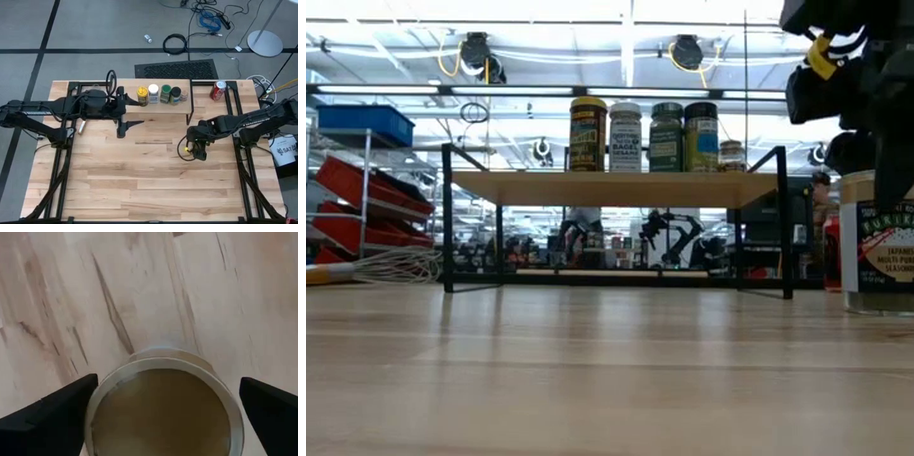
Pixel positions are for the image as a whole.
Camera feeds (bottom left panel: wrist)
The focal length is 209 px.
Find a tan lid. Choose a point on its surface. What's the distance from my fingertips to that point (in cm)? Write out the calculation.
Where the fingertips would meet: pixel (170, 385), depth ≈ 10.9 cm
Tan lid: pixel (161, 415), depth ≈ 7.5 cm
Ahead = object depth - fingertip depth = 7.5 - 10.9 = -3.4 cm
Right of the fingertips ≈ -0.6 cm
Down from the fingertips ≈ 0.5 cm
Distance = √(ahead² + right² + down²) = √((-3.4)² + (-0.6)² + 0.5²) = 3.5 cm
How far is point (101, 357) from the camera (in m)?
0.19
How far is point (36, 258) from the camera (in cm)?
18.4
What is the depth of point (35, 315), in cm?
19.0
